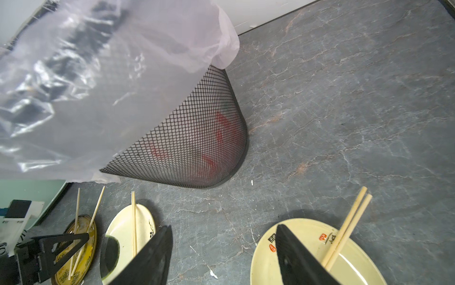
gripper has to go left to reach the cream plate at 116,258? True or false?

True

how far to the yellow plate at 354,270 from gripper tips in each direction
In cm, please.

15.5 right, 12.4 down, 4.4 forward

Going 30 centimeters along the direction the fingers point: short of the cream plate at 116,258 still? True or false?

False

